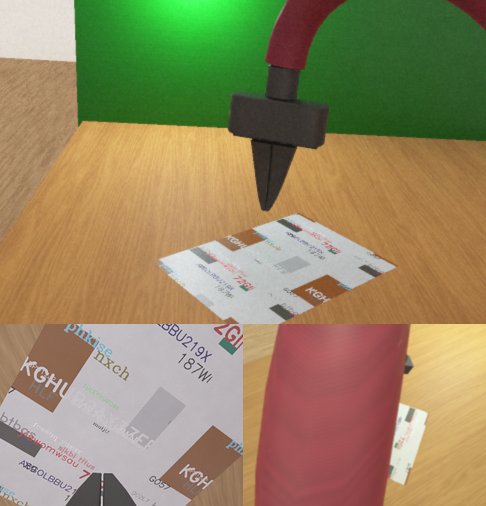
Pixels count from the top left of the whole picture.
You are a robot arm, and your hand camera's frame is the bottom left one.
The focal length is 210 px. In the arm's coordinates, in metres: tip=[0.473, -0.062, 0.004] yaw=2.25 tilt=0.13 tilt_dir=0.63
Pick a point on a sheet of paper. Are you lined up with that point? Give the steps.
Sheet of paper: at (126, 412)
Where the gripper would land: (104, 422)
Error right in the image ≈ 0.019 m
Error up in the image ≈ 0.011 m
Image right, in the arm's axes = (cos(yaw), sin(yaw)) = (cos(2.25), sin(2.25)) = (-0.628, 0.778)
Image up, in the arm's axes = (-sin(yaw), cos(yaw)) = (-0.778, -0.628)
Move = error right × image right + error up × image up = 0.019 × (-0.628, 0.778) + 0.011 × (-0.778, -0.628) = (-0.020, 0.008) m
Target = tip + move = (0.473, -0.062) + (-0.020, 0.008) = (0.453, -0.054) m
Length of the move = √((-0.020)² + 0.008²) = 0.022 m
Lined up (within 0.02 m)? 0.022 ≥ 0.02, so no
